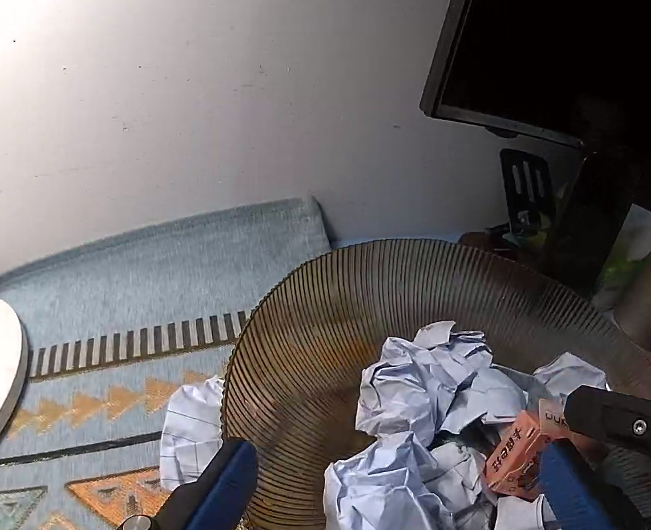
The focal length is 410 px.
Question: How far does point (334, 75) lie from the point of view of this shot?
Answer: Approximately 29.4 centimeters

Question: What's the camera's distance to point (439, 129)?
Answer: Approximately 34.9 centimeters

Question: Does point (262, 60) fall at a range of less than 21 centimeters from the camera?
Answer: No

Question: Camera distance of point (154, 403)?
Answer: Approximately 22.8 centimeters

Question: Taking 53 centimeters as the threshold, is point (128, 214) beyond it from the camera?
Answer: No

